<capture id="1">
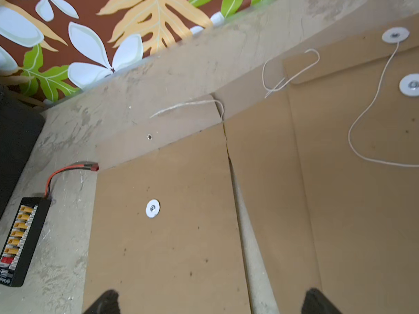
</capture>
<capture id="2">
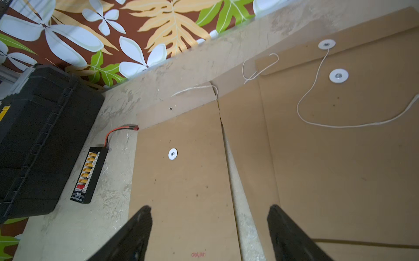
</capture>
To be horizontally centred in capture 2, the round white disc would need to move left.
